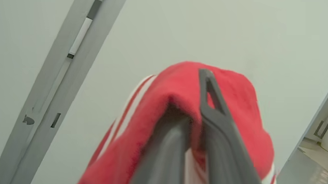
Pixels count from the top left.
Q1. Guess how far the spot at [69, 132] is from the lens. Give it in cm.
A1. Approximately 59.2 cm

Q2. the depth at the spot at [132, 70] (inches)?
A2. Approximately 23.1 in

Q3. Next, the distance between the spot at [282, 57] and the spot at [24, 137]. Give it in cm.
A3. Approximately 74.5 cm

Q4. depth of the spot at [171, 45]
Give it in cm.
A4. Approximately 60.0 cm

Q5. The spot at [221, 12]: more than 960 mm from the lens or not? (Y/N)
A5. N

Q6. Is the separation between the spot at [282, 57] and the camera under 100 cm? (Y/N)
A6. Y

